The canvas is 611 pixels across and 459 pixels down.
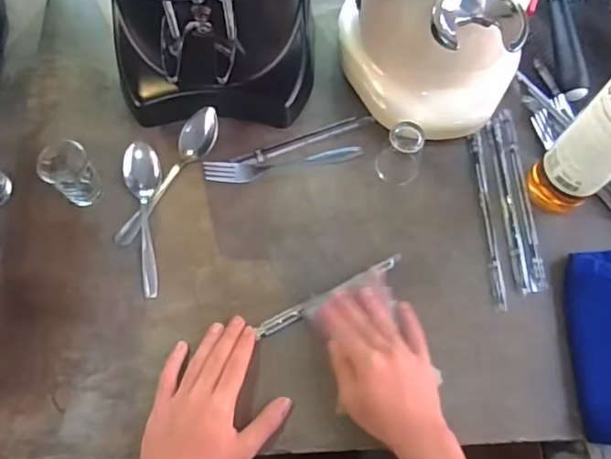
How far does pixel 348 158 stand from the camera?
0.585m

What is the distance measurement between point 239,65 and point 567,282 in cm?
41.2

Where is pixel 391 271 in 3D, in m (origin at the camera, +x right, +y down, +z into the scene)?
(0.090, 0.043, 0.538)

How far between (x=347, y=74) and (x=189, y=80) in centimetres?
17.8

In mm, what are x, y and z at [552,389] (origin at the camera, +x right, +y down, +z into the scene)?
(243, 157, 503)

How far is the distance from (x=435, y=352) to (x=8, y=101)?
534 millimetres

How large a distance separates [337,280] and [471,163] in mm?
206

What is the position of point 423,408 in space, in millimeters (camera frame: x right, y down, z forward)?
(104, 157, 452)

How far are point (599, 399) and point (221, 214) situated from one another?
0.417 meters

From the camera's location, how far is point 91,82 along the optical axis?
0.636 meters

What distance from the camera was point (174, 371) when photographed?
0.492 metres

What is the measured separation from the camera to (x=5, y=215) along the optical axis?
0.561 metres

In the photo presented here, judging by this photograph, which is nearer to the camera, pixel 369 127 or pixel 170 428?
pixel 170 428

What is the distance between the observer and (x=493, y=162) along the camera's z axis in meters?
0.592

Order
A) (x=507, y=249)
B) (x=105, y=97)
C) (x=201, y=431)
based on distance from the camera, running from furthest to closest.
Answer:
(x=105, y=97)
(x=507, y=249)
(x=201, y=431)

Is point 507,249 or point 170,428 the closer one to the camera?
point 170,428

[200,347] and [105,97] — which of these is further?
[105,97]

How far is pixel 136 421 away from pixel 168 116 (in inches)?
12.44

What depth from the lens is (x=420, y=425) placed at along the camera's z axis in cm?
43.5

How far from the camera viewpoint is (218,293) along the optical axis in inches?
21.01

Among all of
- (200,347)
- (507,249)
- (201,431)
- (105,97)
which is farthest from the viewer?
(105,97)

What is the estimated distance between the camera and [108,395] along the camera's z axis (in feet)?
1.628
